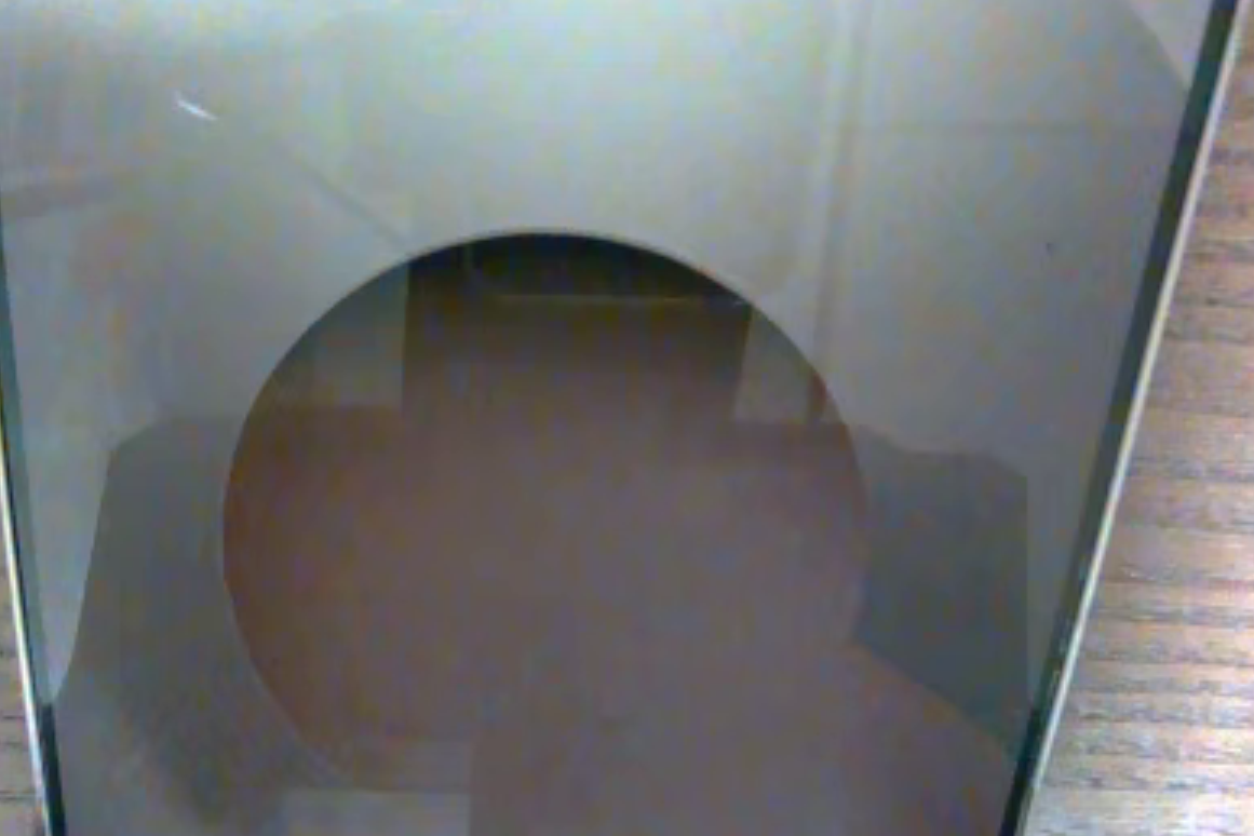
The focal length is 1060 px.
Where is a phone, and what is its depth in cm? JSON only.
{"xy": [578, 293], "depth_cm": 7.3}
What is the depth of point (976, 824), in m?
0.087
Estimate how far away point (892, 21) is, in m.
0.067
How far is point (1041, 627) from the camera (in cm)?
8.1
